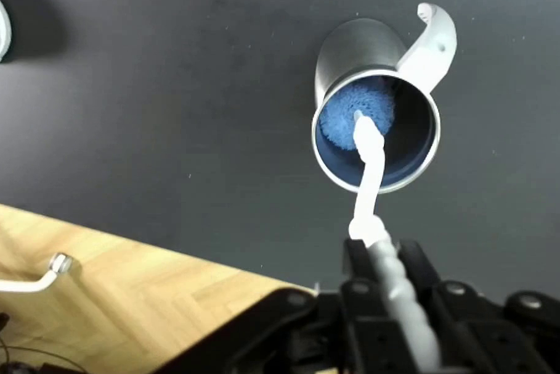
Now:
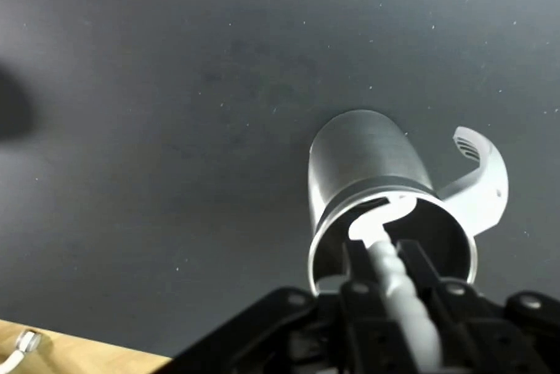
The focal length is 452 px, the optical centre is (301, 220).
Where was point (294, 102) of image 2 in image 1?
[290, 26]
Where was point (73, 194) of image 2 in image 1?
[100, 106]
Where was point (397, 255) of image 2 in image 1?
moved
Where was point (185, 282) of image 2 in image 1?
[195, 189]
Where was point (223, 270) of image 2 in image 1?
[229, 178]
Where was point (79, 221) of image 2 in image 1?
[106, 131]
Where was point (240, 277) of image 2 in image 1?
[243, 186]
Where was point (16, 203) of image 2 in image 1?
[53, 114]
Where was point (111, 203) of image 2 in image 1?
[133, 116]
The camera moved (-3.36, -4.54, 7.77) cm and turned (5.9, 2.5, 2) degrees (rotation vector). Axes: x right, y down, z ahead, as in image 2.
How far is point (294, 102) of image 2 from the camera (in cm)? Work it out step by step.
Match in image 1: (290, 26)
Lens distortion: small
Corrected for the turn = (290, 26) rotated by (-5.9, -2.5, -2) degrees = (265, 79)
Shift in x = 265 - 294 = -29 px
Pixels from centre = 265 - 301 = -36 px
Depth = (focal length * move right - pixels from centre * move ahead) / shift = (452 * (-3.36) - (-36) * 7.77) / (-29) = (-1518.72 - (-279.72)) / (-29) = -1239 / (-29) = 42.7 cm
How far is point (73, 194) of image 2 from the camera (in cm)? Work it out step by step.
Match in image 1: (100, 106)
Lens distortion: small
Corrected for the turn = (100, 106) rotated by (-5.9, -2.5, -2) degrees = (77, 160)
Shift in y = 160 - 194 = -34 px
Pixels from centre = 160 - 220 = -60 px
Depth = (focal length * move down - pixels from centre * move ahead) / shift = (452 * (-4.54) - (-60) * 7.77) / (-34) = (-2052.08 - (-466.2)) / (-34) = -1585.88 / (-34) = 46.6 cm
